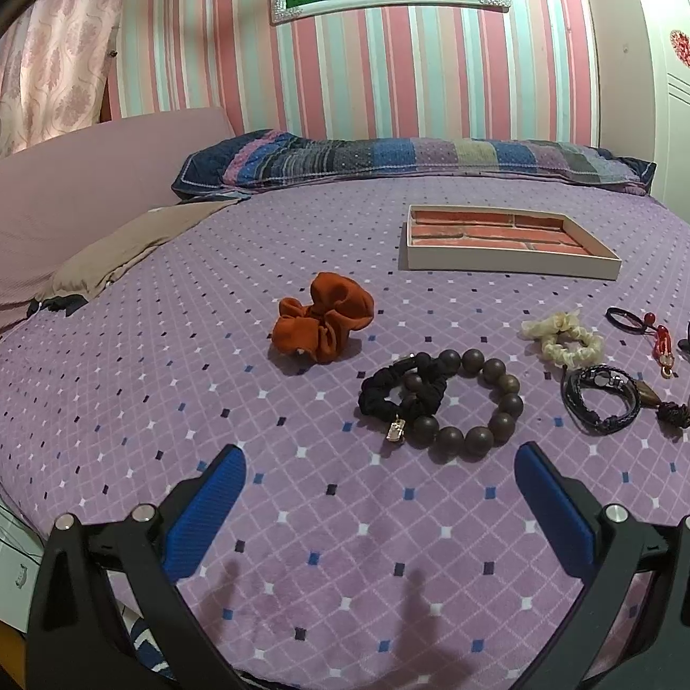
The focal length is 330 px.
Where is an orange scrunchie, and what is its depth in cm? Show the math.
Pixel: (325, 319)
Opposite edges: (285, 355), (353, 280)
Span in the image = sqrt((353 - 285)^2 + (355 - 280)^2) = 101 px
Physical span: about 8.6 cm
Depth = focal length * physical span / span in the image = 330 * 8.6 / 101 = 28.1 cm
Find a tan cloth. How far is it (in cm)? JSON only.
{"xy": [128, 250], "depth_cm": 67.2}
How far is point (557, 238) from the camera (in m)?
0.53
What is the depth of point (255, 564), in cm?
16.0
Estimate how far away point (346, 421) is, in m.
0.24
